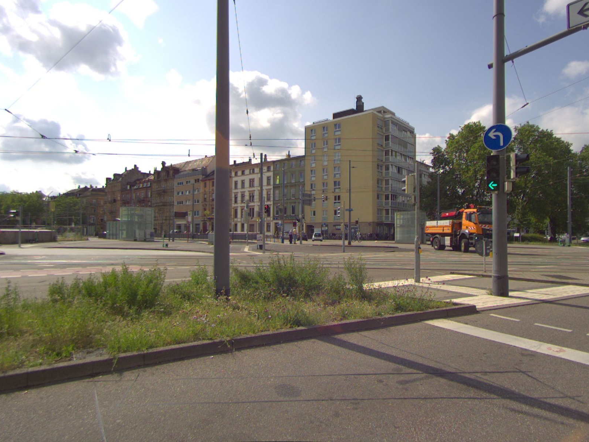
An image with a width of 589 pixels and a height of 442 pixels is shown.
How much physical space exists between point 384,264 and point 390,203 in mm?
56005

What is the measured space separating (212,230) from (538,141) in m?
71.7

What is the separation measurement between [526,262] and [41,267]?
65.7ft

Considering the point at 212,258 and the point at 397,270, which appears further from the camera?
the point at 397,270

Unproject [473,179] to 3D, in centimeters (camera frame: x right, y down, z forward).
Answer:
(2967, -667, 6101)

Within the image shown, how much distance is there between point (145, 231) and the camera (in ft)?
151

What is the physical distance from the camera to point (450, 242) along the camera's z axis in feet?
111

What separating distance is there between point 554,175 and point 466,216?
43556mm

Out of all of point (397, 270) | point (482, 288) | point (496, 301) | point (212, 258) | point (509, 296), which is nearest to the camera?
point (212, 258)

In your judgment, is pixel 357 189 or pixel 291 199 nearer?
pixel 357 189

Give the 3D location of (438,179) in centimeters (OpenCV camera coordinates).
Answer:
(2558, -706, 6539)

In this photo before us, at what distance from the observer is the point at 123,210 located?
4647 centimetres

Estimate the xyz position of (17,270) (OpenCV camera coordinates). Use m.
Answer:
(-9.03, 1.54, 11.55)

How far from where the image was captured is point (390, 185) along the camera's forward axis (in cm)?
6981

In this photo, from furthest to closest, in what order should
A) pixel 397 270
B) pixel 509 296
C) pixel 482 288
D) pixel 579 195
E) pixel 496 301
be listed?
pixel 579 195, pixel 397 270, pixel 482 288, pixel 509 296, pixel 496 301

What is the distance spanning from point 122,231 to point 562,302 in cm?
4828

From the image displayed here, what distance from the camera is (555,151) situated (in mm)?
68959

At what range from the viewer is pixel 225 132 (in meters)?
6.38

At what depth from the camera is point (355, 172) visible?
224 feet

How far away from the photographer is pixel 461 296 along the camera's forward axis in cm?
785

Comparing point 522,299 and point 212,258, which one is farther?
point 522,299

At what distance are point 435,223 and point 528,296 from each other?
25990 millimetres

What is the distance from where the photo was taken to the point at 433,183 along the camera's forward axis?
215 ft
